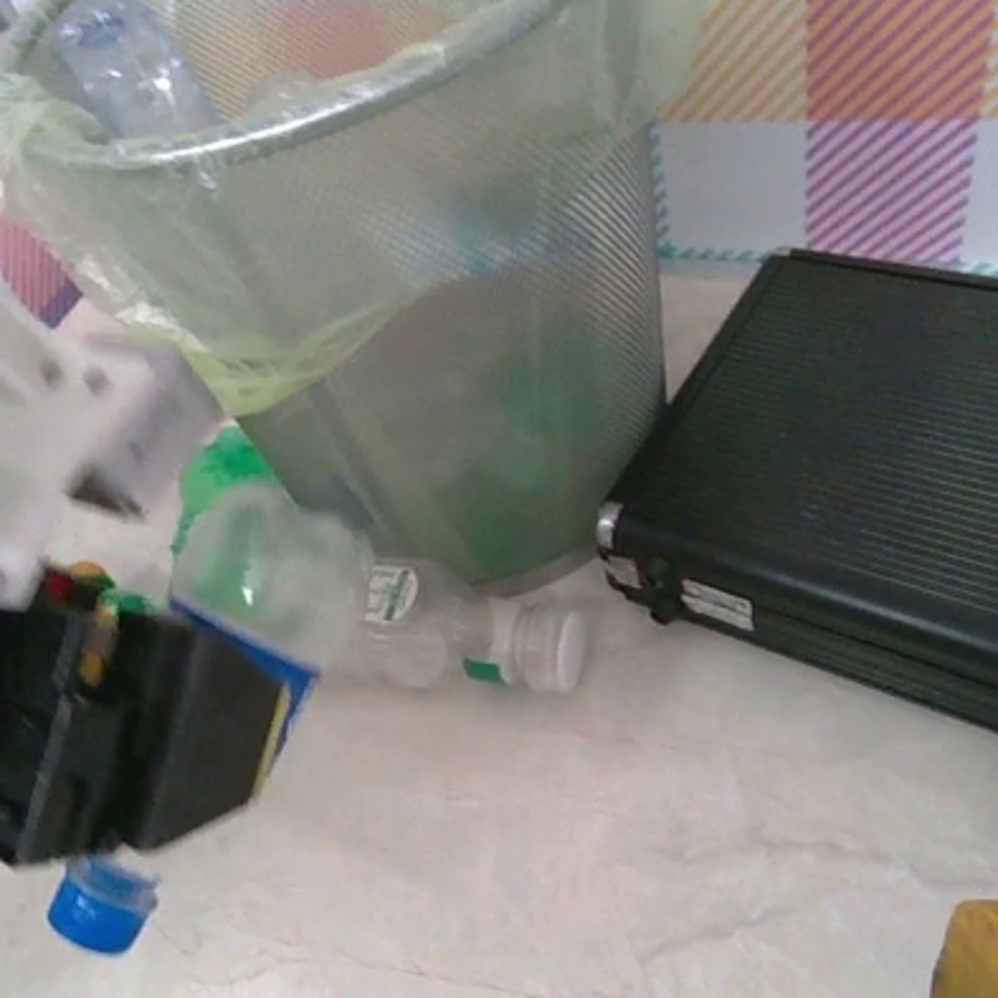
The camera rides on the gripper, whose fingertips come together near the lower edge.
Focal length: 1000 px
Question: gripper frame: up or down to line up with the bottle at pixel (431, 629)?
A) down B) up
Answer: A)

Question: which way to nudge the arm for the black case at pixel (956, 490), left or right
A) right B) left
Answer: A)

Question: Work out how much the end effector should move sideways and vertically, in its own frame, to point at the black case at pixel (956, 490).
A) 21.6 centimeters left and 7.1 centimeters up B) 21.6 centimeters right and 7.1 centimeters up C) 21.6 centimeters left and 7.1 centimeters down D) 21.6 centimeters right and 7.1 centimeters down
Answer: D)

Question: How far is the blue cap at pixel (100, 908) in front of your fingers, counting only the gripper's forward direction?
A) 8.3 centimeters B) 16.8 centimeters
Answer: B)

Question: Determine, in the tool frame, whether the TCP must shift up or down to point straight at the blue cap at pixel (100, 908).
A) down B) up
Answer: A)

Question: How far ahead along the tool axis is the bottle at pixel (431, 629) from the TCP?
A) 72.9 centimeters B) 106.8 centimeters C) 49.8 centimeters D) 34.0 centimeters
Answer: D)

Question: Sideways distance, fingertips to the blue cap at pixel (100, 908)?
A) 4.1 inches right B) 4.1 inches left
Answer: B)

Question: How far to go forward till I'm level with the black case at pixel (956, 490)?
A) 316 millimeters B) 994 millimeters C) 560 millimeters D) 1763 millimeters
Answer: A)

